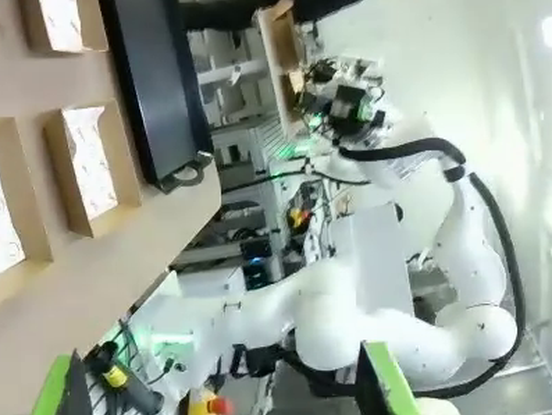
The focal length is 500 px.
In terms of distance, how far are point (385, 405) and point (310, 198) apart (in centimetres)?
283.2

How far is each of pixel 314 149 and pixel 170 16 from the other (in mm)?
2056

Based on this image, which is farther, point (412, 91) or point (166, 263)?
point (412, 91)

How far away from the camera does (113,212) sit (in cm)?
60.8

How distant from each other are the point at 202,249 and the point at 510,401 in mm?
3351

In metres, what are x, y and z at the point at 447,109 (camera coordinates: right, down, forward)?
(1.624, -0.910, 4.526)

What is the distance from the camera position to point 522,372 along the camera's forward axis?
440.8 cm

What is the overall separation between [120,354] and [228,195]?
1827mm

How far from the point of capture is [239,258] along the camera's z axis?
8.666ft

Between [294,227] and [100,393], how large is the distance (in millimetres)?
2002

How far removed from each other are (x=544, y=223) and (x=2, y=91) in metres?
4.32

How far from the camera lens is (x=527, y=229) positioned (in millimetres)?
4275

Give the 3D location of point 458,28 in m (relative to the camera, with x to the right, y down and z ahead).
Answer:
(1.714, -1.634, 4.286)

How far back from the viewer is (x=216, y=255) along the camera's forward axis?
262.0 centimetres

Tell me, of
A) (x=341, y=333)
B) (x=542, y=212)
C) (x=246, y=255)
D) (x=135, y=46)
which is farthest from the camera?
(x=542, y=212)

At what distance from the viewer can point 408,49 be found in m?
4.39

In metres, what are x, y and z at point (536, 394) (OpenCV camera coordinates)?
(2.437, 1.729, 4.052)

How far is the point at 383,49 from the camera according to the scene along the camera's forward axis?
4405 millimetres

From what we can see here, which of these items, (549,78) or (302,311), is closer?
(302,311)

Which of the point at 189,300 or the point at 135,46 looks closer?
the point at 135,46

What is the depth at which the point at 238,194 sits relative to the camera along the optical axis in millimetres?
2567

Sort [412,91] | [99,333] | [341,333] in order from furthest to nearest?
[412,91] → [341,333] → [99,333]

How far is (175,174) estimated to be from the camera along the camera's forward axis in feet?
2.67
